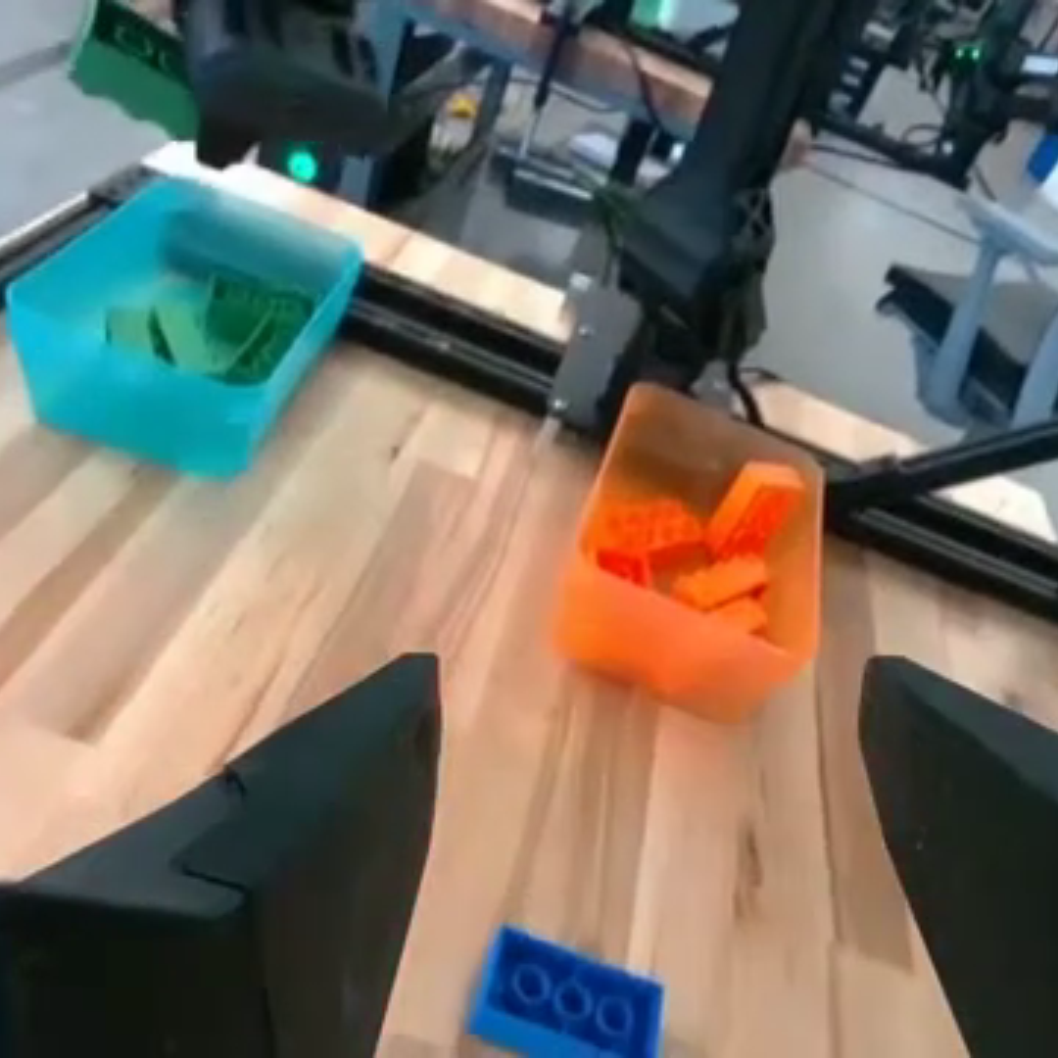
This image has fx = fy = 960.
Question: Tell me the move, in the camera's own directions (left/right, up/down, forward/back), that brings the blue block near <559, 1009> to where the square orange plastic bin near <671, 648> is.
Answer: 5.0 centimeters to the right, 11.1 centimeters up and 12.8 centimeters forward.

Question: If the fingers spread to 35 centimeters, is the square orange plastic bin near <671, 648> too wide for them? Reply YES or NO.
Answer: NO.

